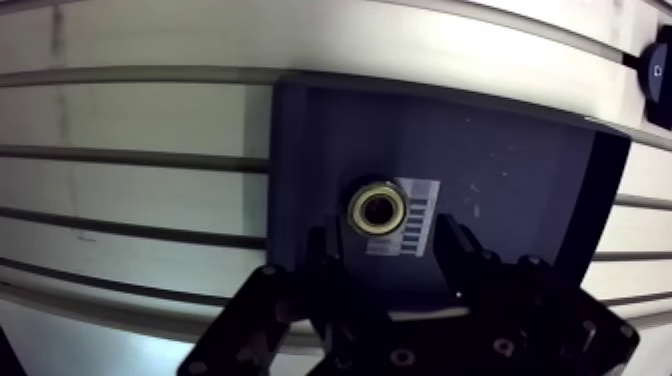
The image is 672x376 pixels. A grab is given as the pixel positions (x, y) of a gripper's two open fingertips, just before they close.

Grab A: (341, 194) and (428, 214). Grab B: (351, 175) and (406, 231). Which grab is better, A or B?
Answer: B

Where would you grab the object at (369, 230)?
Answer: [[371, 152], [381, 253]]

